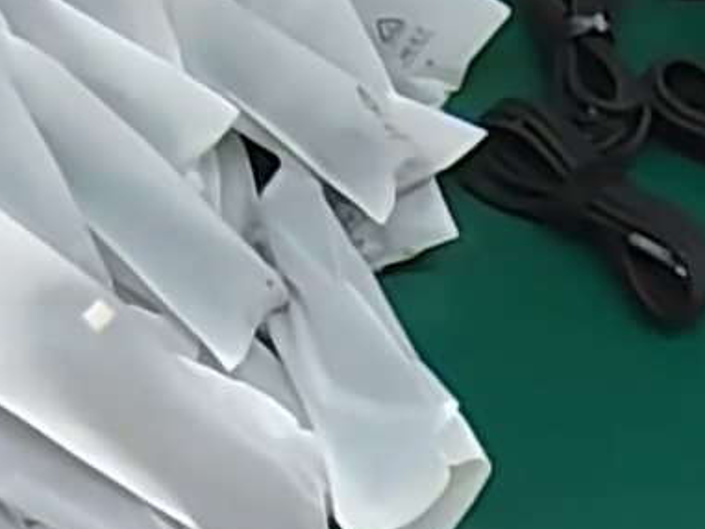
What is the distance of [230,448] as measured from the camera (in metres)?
0.394

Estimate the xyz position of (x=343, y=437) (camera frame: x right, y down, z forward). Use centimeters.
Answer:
(-0.3, 5.4, 40.9)

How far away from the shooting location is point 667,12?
0.557 meters

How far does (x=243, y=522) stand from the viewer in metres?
0.392

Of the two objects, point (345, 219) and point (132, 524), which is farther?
point (345, 219)

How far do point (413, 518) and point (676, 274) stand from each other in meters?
0.125

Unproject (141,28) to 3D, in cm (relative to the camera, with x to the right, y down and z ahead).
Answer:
(-7.7, -8.7, 48.2)

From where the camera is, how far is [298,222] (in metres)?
0.459

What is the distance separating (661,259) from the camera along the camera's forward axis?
448mm

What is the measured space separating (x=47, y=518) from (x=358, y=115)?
171 mm

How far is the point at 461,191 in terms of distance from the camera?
0.498 metres

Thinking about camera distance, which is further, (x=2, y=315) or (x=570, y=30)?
(x=570, y=30)

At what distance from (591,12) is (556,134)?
74 mm

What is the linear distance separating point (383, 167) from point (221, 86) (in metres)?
0.075

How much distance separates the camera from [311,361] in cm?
42.7

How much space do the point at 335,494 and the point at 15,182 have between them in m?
0.139

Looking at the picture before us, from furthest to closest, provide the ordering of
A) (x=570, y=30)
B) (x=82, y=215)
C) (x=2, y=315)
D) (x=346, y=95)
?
(x=570, y=30) → (x=346, y=95) → (x=82, y=215) → (x=2, y=315)

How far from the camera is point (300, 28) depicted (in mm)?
510

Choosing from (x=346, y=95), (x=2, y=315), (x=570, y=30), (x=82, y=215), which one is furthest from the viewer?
(x=570, y=30)

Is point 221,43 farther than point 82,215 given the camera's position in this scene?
Yes

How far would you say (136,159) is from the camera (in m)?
0.432

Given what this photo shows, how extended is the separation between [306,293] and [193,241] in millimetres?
44

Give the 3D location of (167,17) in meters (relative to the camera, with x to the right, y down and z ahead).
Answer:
(-0.069, -0.092, 0.487)
